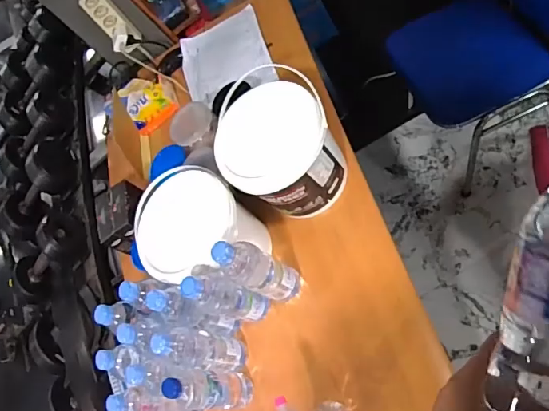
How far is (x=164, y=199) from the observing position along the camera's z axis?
89.2 cm

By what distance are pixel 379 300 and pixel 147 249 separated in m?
0.426

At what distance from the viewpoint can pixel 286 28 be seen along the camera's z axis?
123.6 centimetres

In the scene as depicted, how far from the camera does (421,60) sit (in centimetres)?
134.4

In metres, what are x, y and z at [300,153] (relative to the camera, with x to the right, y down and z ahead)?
(0.040, -0.085, 0.818)

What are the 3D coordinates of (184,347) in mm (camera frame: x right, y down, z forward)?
(-164, 227, 816)

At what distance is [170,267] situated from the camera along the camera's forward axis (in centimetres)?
82.6

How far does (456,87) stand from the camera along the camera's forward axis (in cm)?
131.3

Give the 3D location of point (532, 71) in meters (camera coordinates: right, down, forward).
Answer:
(0.704, -0.417, 1.261)

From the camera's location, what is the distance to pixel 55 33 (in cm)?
154.8

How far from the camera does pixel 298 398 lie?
0.875 m

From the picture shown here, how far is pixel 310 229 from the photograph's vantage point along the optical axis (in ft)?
3.154

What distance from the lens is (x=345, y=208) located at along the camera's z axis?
944 mm
